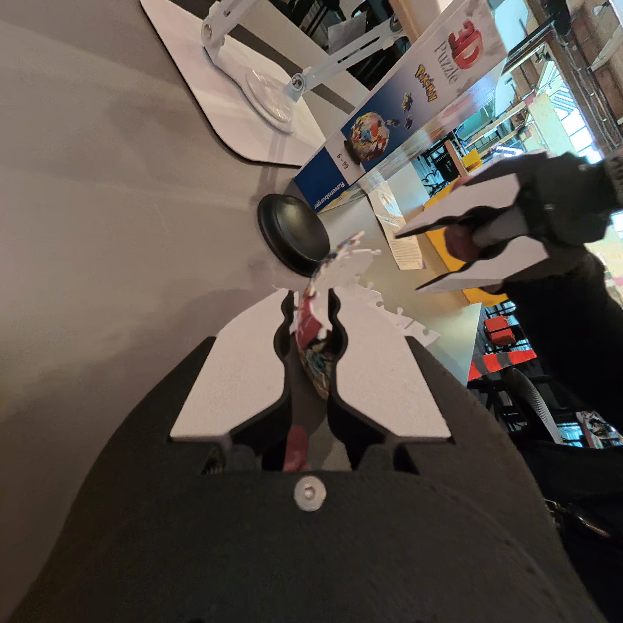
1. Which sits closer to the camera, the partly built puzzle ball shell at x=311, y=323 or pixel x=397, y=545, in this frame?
pixel x=397, y=545
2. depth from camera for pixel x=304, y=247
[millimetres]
244mm
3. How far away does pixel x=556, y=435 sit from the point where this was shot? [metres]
0.459m
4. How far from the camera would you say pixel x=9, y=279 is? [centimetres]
10.8cm
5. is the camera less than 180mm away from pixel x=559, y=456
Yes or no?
no
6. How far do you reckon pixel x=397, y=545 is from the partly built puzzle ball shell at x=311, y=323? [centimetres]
10.8cm
